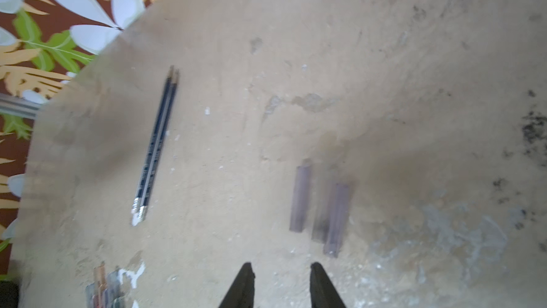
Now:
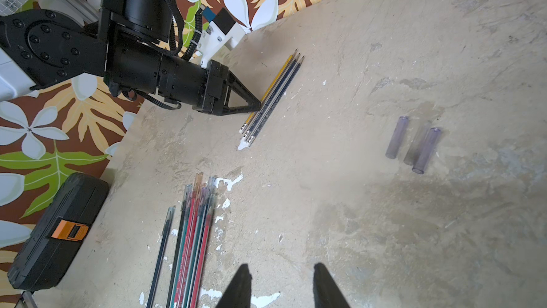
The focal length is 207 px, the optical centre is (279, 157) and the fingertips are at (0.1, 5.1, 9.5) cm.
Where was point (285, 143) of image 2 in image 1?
[180, 211]
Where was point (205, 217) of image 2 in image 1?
out of view
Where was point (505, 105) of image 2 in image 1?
[423, 131]
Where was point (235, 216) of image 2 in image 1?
out of view
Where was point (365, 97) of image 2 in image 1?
[256, 130]
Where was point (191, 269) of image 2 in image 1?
out of view
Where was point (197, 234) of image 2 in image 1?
out of view
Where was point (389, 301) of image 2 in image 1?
out of view
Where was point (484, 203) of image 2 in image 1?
[415, 298]
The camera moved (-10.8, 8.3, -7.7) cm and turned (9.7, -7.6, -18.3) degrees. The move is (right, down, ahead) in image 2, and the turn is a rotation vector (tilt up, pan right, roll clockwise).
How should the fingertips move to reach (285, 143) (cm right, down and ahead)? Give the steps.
In image 1: (180, 211)
Lens distortion: small
Corrected for the turn = (180, 211) rotated by (-9.7, 7.6, 18.3) degrees = (191, 215)
Disparity in x = 191 - 285 = -94 px
Pixels from centre = 191 - 279 = -88 px
Depth = (focal length * move right - pixels from centre * move ahead) / disparity = (207 * (-10.8) - (-88) * (-7.7)) / (-94) = (-2235.6 - 677.6) / (-94) = -2913.2 / (-94) = 31.0 cm
Right of the camera = (x - centre x) * depth / focal length = (285 - 279) * 31.0 / 207 = 0.9 cm
Down from the camera = (y - centre y) * depth / focal length = (143 - 157) * 31.0 / 207 = -2.1 cm
Offset = (right, down, depth) - fingertips = (0.9, -2.1, 31.0) - (0.1, 5.1, 9.5) = (0.8, -7.2, 21.5) cm
Between the fingers? no
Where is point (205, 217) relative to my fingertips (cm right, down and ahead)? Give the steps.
In image 1: out of view, so can't triangulate
Depth ~ 32.1 cm
Right of the camera ~ -11.6 cm
Down from the camera ~ 8.7 cm
Offset = (right, down, depth) - fingertips = (-11.6, 8.7, 32.1) - (0.1, 5.1, 9.5) = (-11.7, 3.6, 22.6) cm
Between the fingers? no
